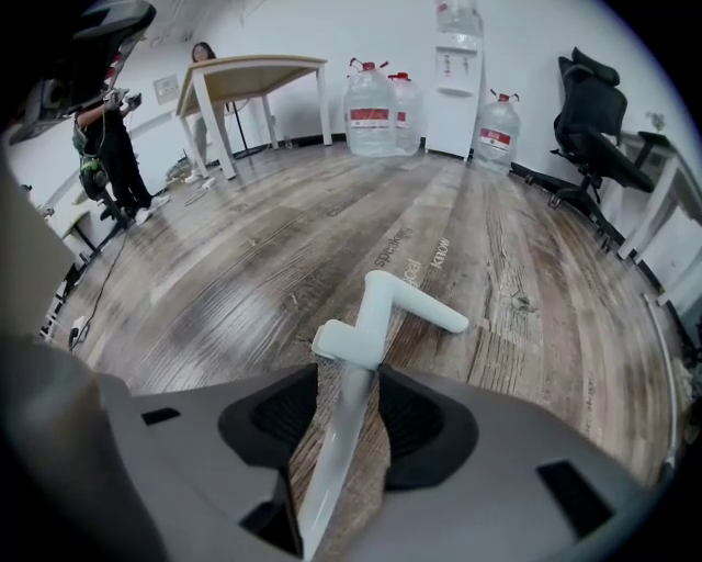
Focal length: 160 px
Operator: From this vantage point, how far off is the surface at (369, 133) (m)? Leave out the unit.
Robot: 0.650
Operator: Estimate the camera's range to the surface at (276, 195). I need it in m. Leave out the unit.
Robot: 0.443
Operator: What's the difference between how far the surface at (431, 216) is and how far the surface at (378, 280) is from the camera (m)? Leave out the unit.
Robot: 0.196
